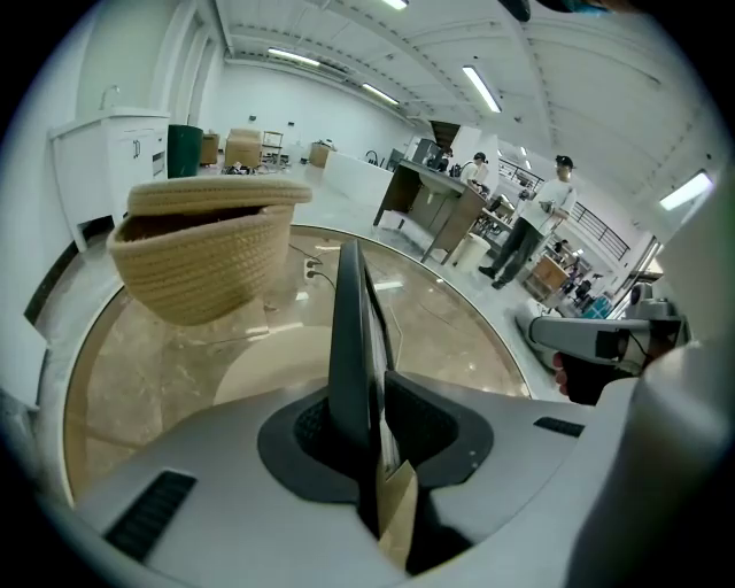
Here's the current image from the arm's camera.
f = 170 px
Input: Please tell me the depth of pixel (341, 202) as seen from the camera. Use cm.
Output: 219 cm
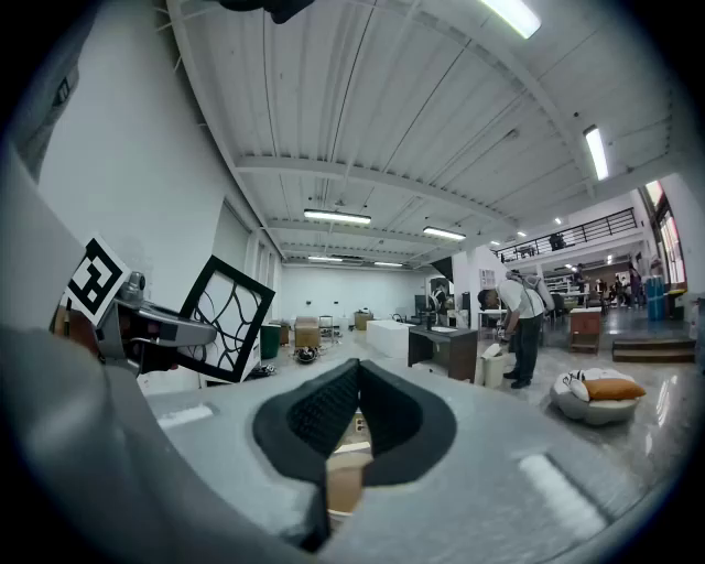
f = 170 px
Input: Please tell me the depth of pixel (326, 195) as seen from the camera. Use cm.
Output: 276 cm
